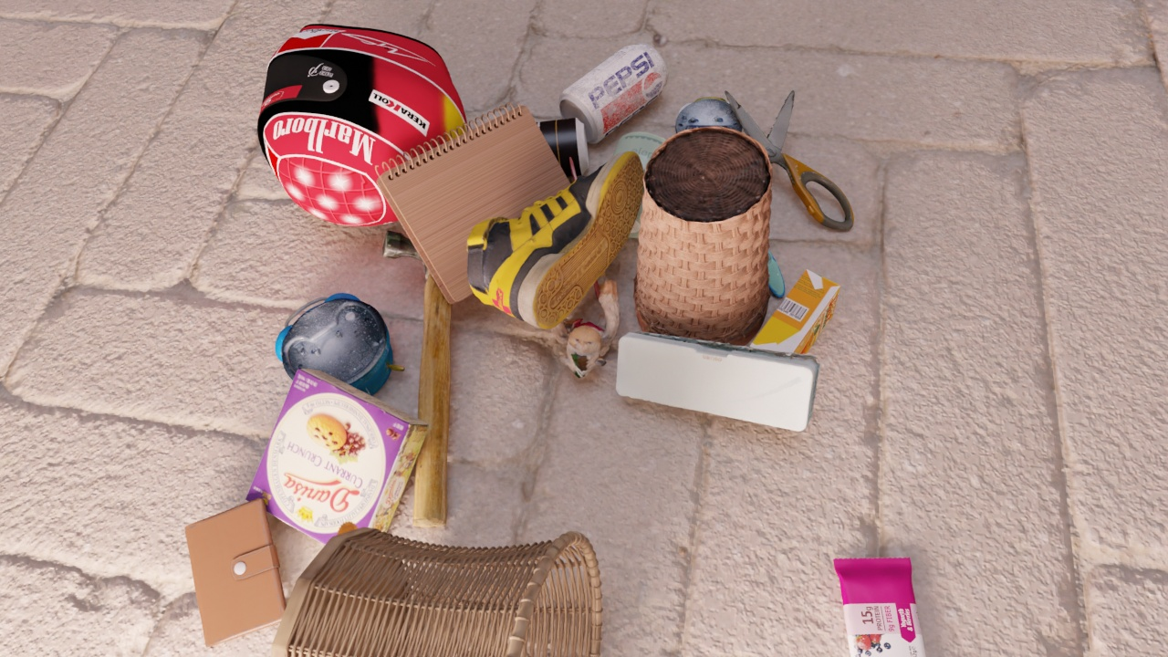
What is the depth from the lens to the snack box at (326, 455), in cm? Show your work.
Opposite edges: (364, 392), (306, 535)
Actual size parallel to the image plane ≈ 15.4 cm
Apparent size = √((364 − 306)² + (535 − 392)²) = 154 px
Focal length ≈ 840 px
Distance from the camera = focal length × actual size ÷ apparent size = 840 × 15.4 ÷ 154 = 84.0 cm
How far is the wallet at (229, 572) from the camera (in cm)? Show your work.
Opposite edges: (224, 511), (247, 631)
Actual size parallel to the image plane ≈ 11.9 cm
Apparent size = √((247 − 224)² + (631 − 511)²) = 122 px
Distance from the camera = focal length × actual size ÷ apparent size = 840 × 11.9 ÷ 122 = 81.9 cm
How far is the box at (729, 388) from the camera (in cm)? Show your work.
Opposite edges: (617, 367), (814, 395)
Actual size parallel to the image plane ≈ 19.8 cm
Apparent size = √((814 − 617)² + (395 − 367)²) = 199 px
Distance from the camera = focal length × actual size ÷ apparent size = 840 × 19.8 ÷ 199 = 83.6 cm
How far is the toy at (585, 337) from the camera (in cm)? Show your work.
Opposite edges: (617, 286), (554, 350)
Actual size parallel to the image plane ≈ 9.6 cm
Apparent size = √((617 − 554)² + (350 − 286)²) = 90 px
Distance from the camera = focal length × actual size ÷ apparent size = 840 × 9.6 ÷ 90 = 89.6 cm
